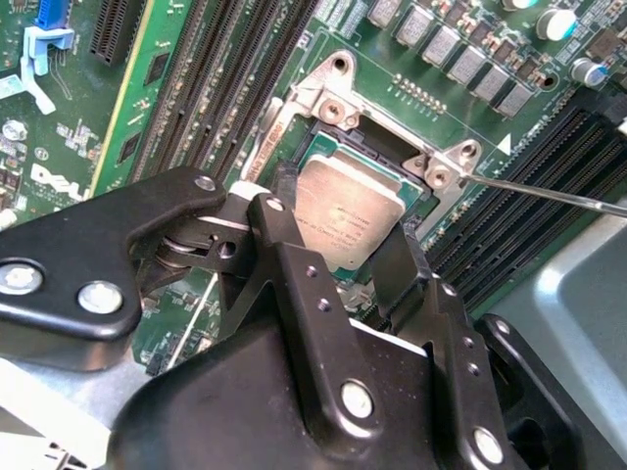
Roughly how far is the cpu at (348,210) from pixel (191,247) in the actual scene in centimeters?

6.6

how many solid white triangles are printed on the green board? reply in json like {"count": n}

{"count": 1}

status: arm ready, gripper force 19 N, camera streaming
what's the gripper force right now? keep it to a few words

19 N

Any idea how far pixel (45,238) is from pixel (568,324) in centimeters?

17.2

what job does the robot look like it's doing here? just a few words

installing or removing a cpu

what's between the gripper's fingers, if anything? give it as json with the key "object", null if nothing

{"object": "cpu"}

